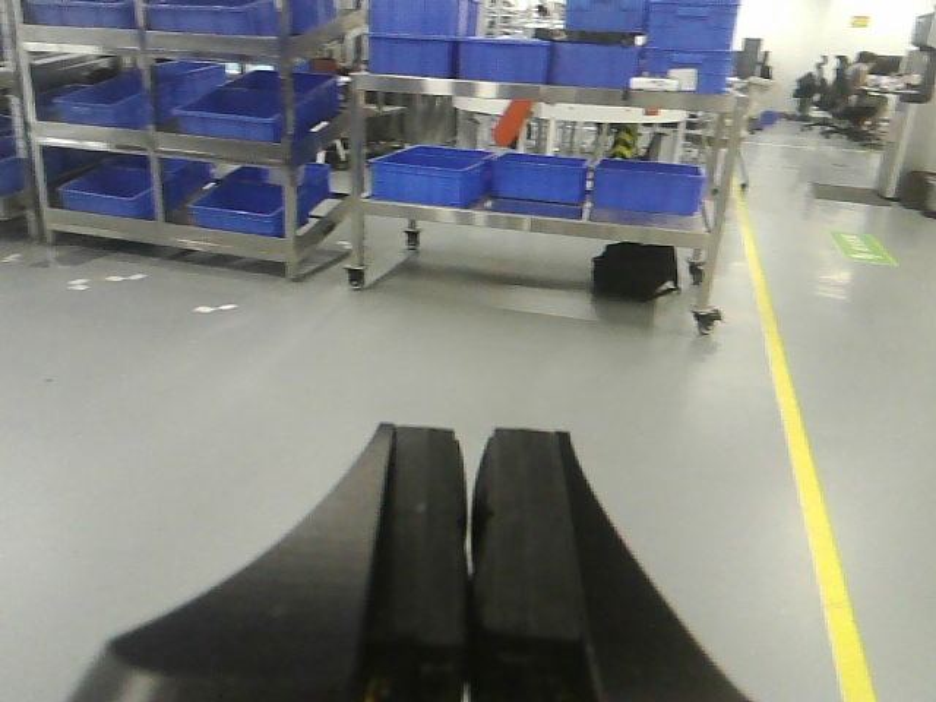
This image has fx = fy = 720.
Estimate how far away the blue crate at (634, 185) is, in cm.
276.0
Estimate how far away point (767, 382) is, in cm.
230.6
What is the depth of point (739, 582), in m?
1.437
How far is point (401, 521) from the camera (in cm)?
9.2
